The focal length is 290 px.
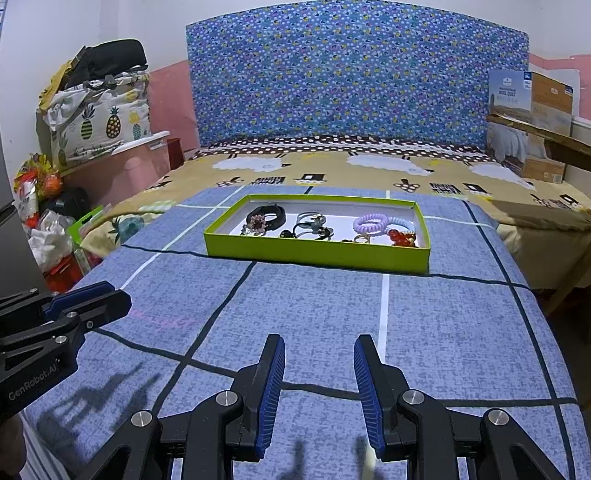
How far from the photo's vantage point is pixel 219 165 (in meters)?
1.162

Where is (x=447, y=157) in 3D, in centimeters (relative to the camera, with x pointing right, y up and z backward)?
(71.8, 41.4, -119.9)

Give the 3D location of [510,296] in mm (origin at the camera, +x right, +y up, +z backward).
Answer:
(238, -57, -248)

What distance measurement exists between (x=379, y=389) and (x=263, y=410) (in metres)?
0.036

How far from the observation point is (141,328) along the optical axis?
253 millimetres

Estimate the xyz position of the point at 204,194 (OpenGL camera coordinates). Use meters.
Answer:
(-0.201, 0.104, -0.611)

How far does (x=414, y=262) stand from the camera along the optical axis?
0.298 m

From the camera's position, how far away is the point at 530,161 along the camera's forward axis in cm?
93.4

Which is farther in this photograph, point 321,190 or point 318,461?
point 321,190

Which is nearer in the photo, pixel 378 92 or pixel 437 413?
pixel 437 413

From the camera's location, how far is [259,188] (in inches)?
24.09

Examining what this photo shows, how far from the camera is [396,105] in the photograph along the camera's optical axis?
1.345m

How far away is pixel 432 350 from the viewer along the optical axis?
0.206 meters

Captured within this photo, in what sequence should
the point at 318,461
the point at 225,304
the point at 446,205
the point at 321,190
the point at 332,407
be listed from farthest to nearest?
the point at 321,190, the point at 446,205, the point at 225,304, the point at 332,407, the point at 318,461

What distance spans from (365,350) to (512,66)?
1.825 metres

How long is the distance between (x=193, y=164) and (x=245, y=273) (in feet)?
3.571

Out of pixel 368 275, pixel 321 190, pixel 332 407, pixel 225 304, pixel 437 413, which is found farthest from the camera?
pixel 321 190

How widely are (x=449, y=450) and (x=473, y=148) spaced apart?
5.568ft

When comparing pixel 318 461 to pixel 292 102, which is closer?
pixel 318 461

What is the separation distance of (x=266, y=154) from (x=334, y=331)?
3.872ft

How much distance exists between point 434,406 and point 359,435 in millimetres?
113

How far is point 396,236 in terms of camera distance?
34.3 centimetres

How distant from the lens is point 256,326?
0.251m
